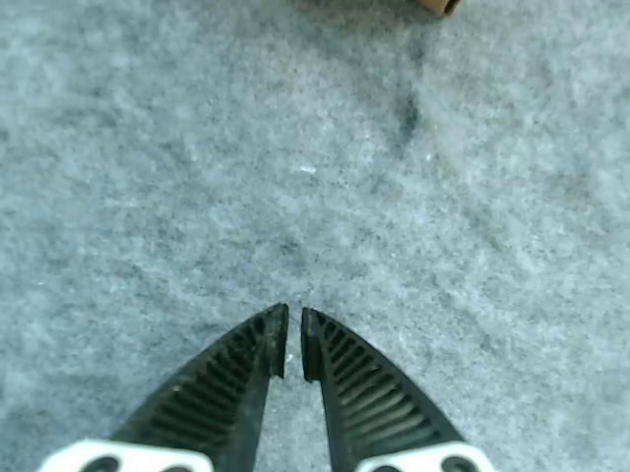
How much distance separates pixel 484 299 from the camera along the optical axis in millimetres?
141

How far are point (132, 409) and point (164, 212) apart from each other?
5.6 centimetres

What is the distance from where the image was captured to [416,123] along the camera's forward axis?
5.64 inches

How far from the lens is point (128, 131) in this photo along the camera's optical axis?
13.0 centimetres

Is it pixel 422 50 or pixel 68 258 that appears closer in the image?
pixel 68 258

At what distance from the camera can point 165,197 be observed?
130 mm

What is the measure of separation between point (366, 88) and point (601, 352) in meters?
0.115

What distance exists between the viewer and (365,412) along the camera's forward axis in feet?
0.283

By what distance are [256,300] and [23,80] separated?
3.63 inches

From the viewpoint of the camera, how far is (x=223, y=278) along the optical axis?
130 mm

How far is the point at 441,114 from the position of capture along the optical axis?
0.145m

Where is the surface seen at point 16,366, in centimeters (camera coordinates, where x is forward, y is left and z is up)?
(12.0, 8.4, -3.5)

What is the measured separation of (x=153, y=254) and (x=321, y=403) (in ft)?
0.214

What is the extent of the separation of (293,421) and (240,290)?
4.1 cm

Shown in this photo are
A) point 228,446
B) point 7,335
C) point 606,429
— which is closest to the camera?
point 228,446

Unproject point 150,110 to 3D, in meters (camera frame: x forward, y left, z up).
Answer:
(0.132, 0.052, 0.037)

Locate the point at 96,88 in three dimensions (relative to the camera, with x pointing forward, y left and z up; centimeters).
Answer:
(13.0, 6.7, 4.3)

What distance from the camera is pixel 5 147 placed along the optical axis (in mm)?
125

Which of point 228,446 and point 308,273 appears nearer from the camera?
point 228,446

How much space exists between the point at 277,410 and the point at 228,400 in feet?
0.145

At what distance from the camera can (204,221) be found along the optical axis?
131 millimetres

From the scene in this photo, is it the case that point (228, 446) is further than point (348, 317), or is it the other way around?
point (348, 317)

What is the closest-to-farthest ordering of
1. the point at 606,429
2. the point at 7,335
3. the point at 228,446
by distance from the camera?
1. the point at 228,446
2. the point at 7,335
3. the point at 606,429
